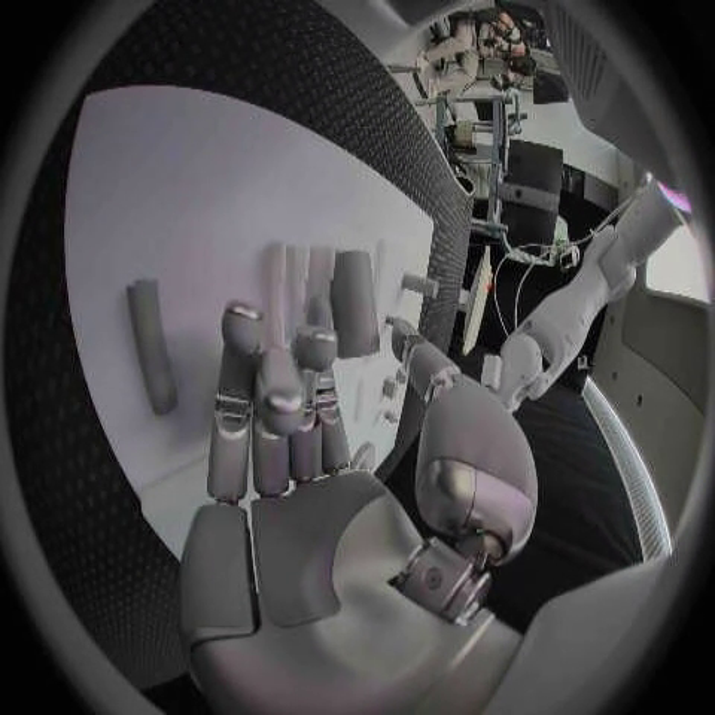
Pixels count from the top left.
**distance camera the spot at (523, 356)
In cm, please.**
Somewhere near 27.8 centimetres.

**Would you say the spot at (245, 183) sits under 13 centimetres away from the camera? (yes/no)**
yes

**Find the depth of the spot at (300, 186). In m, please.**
0.108 metres from the camera.

